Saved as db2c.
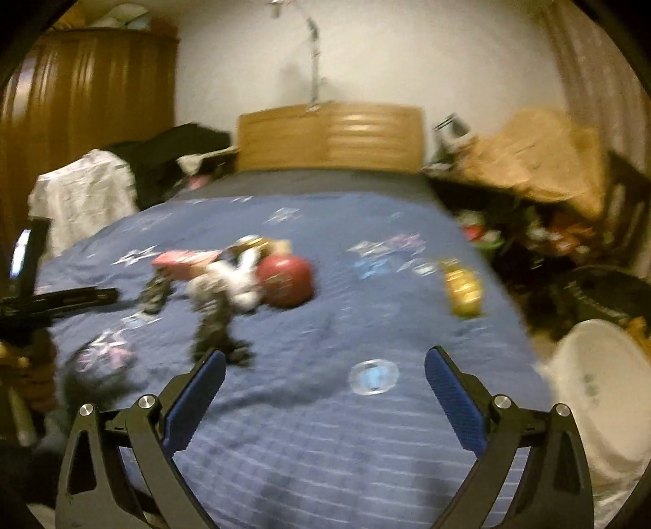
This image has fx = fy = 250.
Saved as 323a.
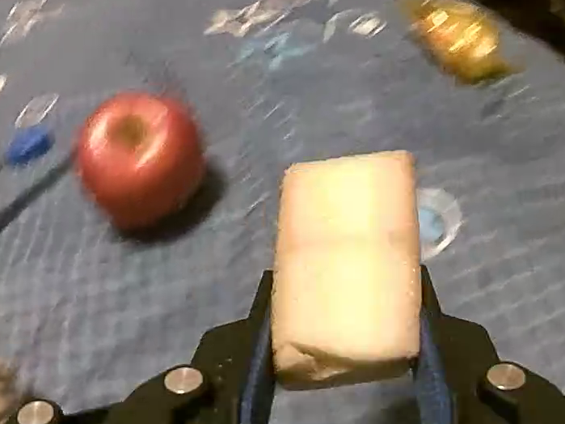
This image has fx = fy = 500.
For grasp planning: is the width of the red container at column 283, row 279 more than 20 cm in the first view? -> No
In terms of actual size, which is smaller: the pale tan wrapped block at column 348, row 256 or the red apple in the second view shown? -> The pale tan wrapped block
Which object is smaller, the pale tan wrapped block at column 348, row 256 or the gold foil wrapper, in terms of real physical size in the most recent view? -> The pale tan wrapped block
